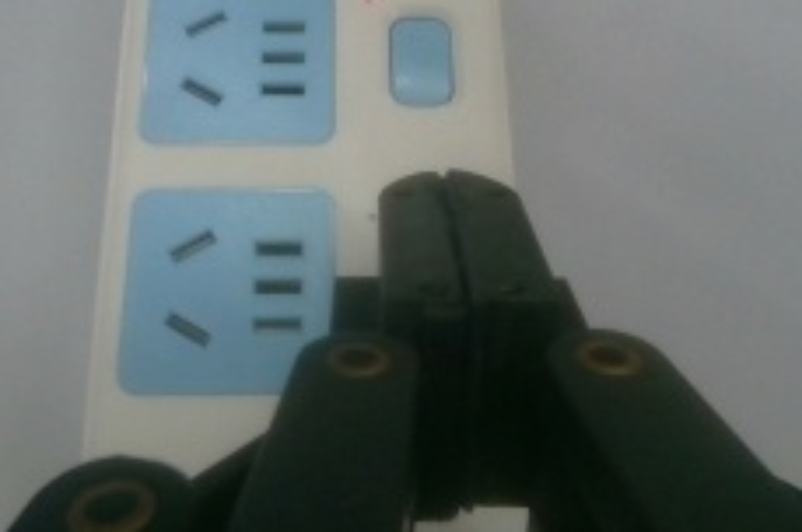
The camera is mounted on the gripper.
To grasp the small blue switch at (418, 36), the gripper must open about 1.1 cm.
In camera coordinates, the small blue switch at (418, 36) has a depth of 14.4 cm.
